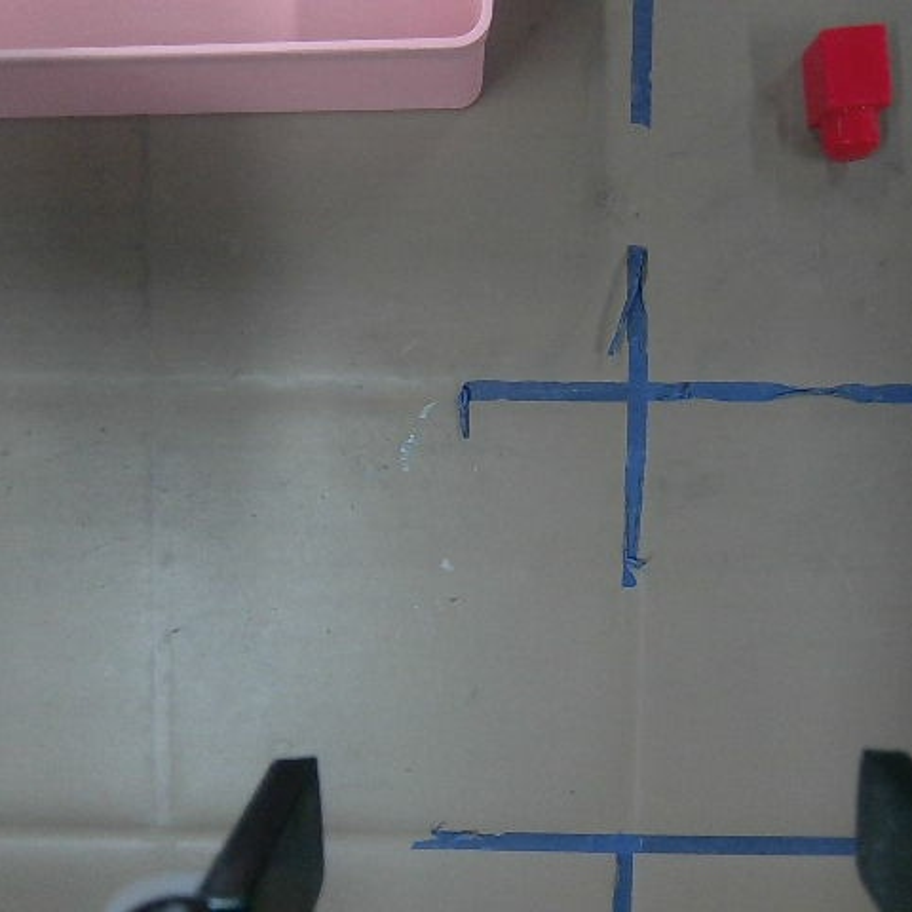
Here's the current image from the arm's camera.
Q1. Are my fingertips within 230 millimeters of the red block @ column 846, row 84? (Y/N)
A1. N.

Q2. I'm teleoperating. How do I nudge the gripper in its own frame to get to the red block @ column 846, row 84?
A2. Right by 138 millimeters / up by 205 millimeters / forward by 273 millimeters.

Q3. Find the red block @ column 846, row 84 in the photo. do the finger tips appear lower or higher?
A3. Lower.

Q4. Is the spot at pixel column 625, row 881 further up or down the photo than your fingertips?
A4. Down.

